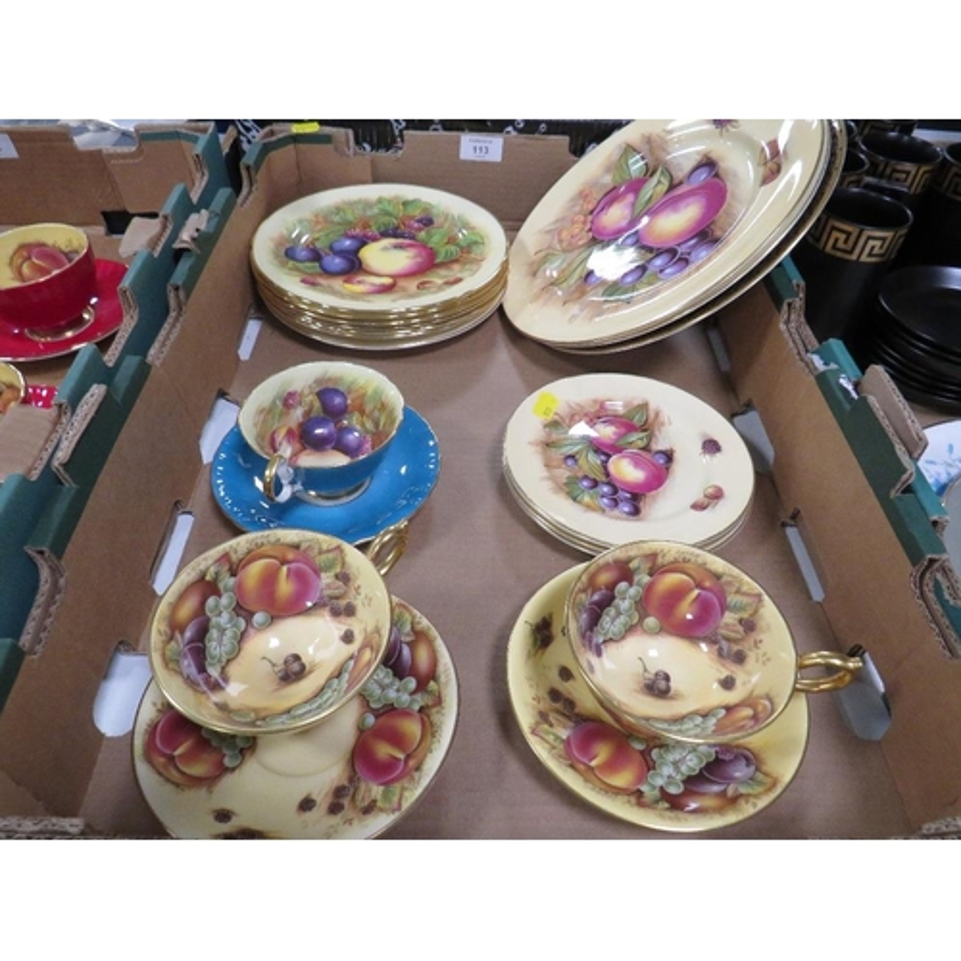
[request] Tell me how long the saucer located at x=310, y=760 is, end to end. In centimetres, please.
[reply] 14.3 centimetres.
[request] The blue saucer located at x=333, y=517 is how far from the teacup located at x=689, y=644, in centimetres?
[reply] 19.7 centimetres.
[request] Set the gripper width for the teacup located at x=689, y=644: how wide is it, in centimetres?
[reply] 8.8 centimetres.
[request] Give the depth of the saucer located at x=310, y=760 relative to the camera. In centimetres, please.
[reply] 50.8 centimetres.
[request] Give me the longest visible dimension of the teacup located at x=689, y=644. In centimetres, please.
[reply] 13.5 centimetres.
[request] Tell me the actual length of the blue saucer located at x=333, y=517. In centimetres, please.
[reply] 11.9 centimetres.
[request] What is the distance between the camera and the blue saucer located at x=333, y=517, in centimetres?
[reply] 59.2 centimetres.
